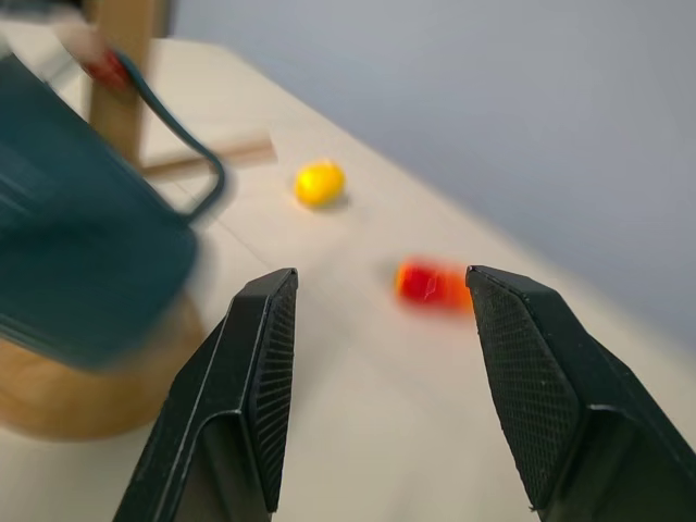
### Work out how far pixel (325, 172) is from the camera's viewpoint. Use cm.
48.0

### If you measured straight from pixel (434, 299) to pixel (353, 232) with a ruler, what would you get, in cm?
12.8

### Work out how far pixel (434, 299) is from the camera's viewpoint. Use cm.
41.1

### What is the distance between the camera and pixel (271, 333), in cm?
7.1

